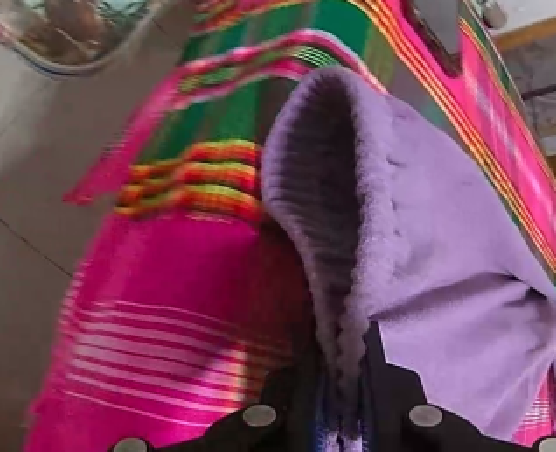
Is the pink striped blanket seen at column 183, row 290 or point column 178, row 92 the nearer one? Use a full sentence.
Between point column 178, row 92 and the pink striped blanket seen at column 183, row 290, the nearer to the camera turns out to be the pink striped blanket seen at column 183, row 290.
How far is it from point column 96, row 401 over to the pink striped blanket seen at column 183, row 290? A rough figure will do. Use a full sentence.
Taking depth into account, point column 96, row 401 and the pink striped blanket seen at column 183, row 290 are 5 centimeters apart.
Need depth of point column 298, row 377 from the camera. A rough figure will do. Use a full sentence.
The estimated depth of point column 298, row 377 from the camera is 10 centimeters.
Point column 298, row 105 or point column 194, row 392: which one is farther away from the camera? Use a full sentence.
Between point column 298, row 105 and point column 194, row 392, the more distant from the lens is point column 298, row 105.
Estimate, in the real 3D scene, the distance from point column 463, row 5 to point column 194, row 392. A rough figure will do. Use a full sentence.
From point column 463, row 5 to point column 194, row 392 it is 44 centimeters.
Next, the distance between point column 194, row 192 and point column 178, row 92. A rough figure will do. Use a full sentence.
A string stretched from point column 194, row 192 to point column 178, row 92 would measure 9 centimeters.
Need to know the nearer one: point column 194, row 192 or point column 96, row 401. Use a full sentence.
Depth-wise, of point column 194, row 192 and point column 96, row 401, the nearer is point column 96, row 401.
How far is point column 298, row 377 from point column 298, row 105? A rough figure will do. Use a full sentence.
The vector from point column 298, row 377 to point column 298, row 105 has a length of 9 centimeters.
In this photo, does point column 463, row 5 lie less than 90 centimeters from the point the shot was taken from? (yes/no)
yes
